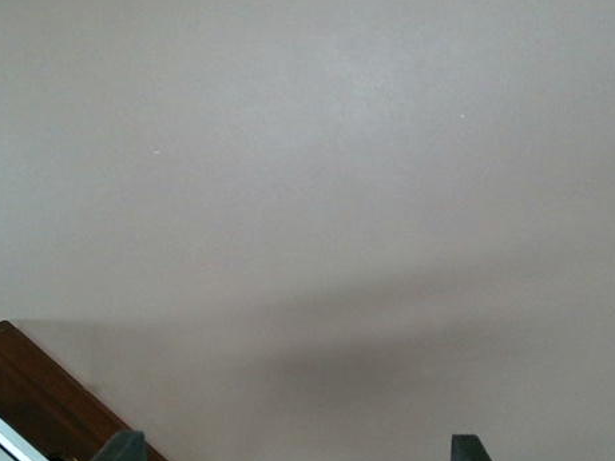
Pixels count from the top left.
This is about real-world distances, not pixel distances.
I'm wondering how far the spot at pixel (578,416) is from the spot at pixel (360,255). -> Roughly 31.6cm
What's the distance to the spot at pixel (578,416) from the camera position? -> Roughly 57.5cm
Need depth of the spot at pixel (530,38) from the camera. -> Roughly 51.9cm
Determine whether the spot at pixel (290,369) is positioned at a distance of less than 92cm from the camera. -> Yes
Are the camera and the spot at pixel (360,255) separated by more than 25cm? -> Yes
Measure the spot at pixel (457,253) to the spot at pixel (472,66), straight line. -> Roughly 19.6cm
